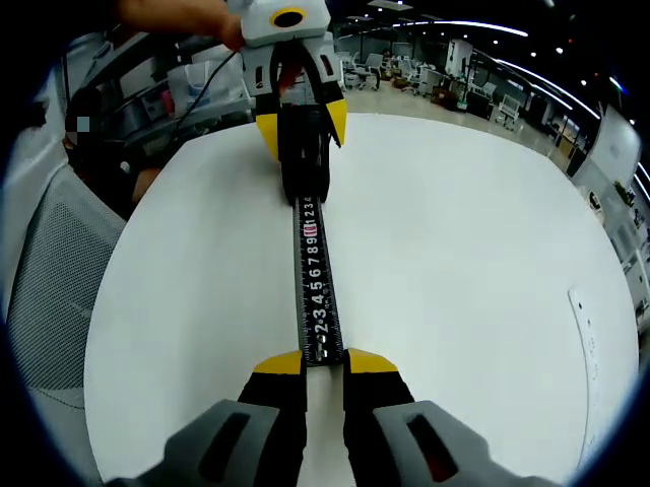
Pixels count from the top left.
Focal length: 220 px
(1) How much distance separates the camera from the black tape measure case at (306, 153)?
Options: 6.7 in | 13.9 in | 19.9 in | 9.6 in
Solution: 6.7 in
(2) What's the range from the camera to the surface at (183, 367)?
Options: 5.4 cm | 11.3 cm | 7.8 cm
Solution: 11.3 cm
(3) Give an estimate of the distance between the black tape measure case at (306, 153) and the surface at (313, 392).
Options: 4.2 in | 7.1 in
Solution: 7.1 in
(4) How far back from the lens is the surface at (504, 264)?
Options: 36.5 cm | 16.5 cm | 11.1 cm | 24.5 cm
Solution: 16.5 cm
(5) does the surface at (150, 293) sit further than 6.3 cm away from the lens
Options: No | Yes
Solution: Yes
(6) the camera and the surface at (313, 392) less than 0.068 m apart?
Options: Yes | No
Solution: No
